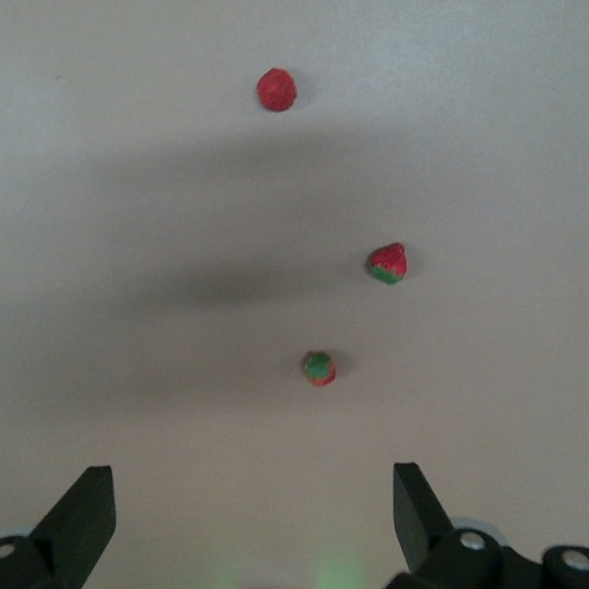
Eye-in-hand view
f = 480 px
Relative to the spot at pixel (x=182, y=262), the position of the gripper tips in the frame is lower.
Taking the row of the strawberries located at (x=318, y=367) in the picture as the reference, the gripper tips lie below it.
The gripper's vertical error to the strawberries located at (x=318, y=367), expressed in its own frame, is 4.9 cm down.
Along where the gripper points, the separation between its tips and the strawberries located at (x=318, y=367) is 31.4 cm.
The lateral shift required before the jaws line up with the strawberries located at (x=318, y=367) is 4.6 cm to the right.
